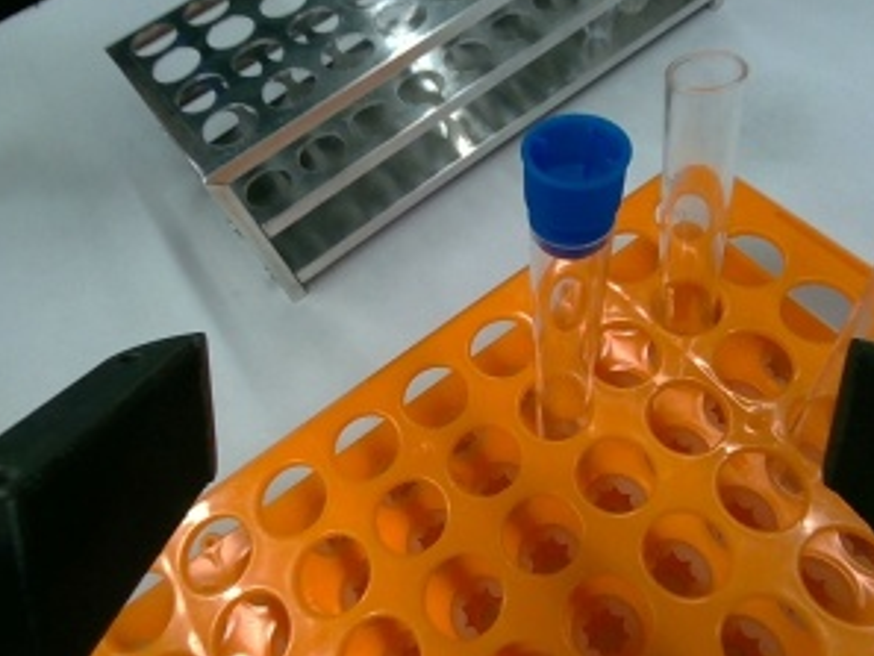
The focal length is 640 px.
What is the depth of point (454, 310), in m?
0.242
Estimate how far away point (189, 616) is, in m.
0.152
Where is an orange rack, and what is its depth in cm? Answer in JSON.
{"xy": [425, 533], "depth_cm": 15.7}
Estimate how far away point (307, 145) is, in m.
0.241
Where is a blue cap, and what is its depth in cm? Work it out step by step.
Position in the image: (575, 148)
Edge pixels: (576, 116), (576, 254)
Span in the image = 254 − 116 = 138 px
Physical span ≈ 2.2 cm
Distance from the camera = focal length × physical span / span in the image = 640 × 2.2 / 138 = 10.2 cm
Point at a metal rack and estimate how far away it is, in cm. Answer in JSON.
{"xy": [351, 69], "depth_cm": 21.3}
